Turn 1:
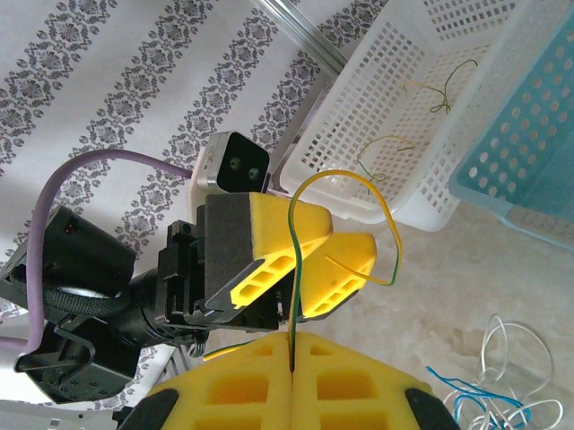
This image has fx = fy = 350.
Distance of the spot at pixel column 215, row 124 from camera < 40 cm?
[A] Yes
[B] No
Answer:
B
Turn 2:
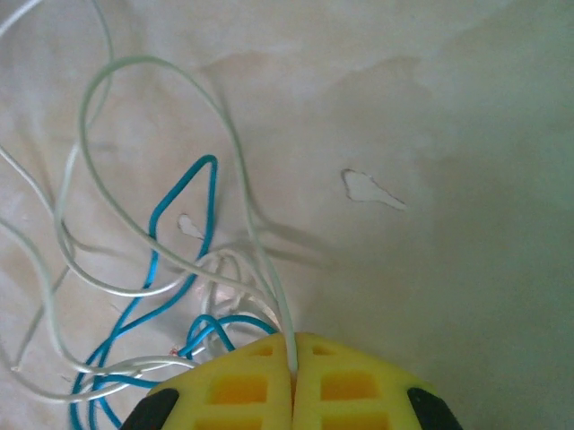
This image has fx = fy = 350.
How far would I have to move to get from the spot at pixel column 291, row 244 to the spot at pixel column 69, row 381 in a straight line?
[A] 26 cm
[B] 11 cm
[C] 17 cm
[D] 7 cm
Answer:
B
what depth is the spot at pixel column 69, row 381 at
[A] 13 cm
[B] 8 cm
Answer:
A
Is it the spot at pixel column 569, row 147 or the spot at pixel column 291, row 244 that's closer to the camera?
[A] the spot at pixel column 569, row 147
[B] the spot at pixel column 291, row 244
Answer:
A
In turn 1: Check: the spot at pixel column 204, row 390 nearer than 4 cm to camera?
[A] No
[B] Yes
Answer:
A
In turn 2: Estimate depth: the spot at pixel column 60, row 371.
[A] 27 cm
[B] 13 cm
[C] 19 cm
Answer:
B
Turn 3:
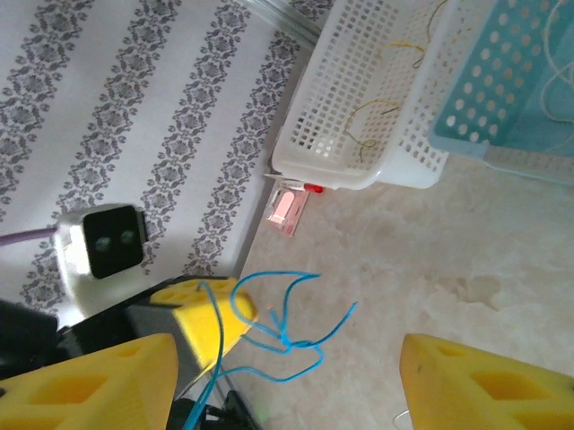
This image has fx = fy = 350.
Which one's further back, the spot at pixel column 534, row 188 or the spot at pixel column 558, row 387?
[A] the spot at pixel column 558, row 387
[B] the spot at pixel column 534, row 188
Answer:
B
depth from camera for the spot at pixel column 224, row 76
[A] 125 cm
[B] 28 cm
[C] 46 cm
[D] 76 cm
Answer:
D
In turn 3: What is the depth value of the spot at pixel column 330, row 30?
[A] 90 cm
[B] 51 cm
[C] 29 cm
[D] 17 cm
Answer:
B
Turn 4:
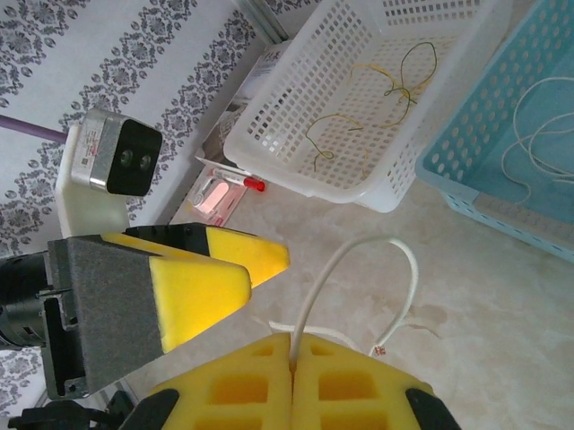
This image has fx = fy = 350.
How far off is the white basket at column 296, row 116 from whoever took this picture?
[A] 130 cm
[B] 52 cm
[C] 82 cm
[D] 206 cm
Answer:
B
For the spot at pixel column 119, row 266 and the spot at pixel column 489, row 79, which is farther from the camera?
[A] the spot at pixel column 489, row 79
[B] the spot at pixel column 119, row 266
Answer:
A
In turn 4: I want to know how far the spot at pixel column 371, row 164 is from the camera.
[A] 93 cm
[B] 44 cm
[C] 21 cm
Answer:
B
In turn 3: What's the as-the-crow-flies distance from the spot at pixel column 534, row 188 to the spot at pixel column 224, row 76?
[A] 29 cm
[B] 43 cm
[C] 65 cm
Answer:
C
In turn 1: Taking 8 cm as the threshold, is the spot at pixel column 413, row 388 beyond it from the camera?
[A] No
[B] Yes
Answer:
A
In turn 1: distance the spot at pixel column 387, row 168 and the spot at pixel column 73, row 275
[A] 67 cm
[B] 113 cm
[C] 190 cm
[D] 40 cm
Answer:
D
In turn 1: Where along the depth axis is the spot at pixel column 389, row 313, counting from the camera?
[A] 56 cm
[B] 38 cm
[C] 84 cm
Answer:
B
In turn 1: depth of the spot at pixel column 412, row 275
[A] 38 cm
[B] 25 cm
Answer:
A
